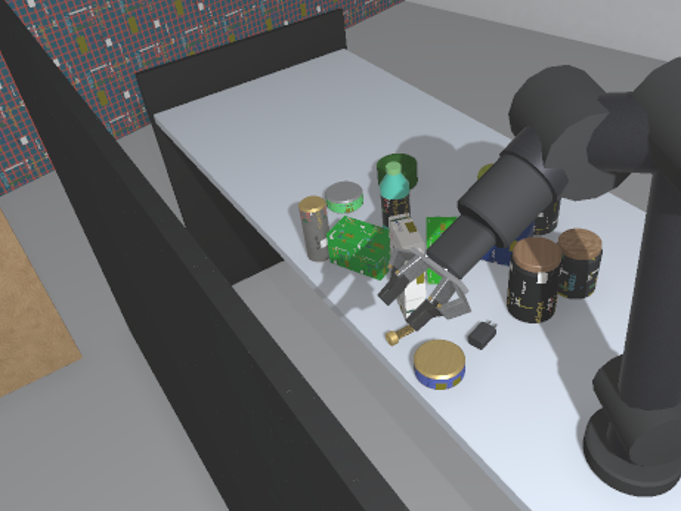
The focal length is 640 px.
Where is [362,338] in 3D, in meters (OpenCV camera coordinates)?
(0.041, 0.151, 1.169)

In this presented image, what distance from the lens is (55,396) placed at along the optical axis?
81.98 inches

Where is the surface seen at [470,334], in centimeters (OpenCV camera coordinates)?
(22.4, 13.6, 109.9)

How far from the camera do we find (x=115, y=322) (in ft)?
7.579

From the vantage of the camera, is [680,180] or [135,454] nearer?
[680,180]

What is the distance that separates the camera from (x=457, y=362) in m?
1.038

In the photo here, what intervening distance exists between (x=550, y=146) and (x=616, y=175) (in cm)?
8.9

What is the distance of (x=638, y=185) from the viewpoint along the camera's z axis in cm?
259.9

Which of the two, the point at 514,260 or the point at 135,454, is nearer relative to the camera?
the point at 514,260

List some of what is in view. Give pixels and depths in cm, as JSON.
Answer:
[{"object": "jar", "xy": [534, 279], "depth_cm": 105.7}, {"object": "can", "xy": [439, 364], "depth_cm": 104.0}, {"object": "box", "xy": [359, 247], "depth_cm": 122.9}, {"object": "bottle", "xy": [393, 194], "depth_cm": 129.2}]

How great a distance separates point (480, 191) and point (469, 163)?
35.84 inches

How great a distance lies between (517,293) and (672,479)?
0.369 metres

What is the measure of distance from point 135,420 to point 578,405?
1.420 m

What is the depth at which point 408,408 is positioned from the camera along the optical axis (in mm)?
1898

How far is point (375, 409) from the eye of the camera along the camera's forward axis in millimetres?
1907

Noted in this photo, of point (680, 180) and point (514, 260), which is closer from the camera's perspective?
point (680, 180)

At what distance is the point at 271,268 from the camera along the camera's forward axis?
2.447m

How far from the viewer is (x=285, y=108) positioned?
1.844 meters
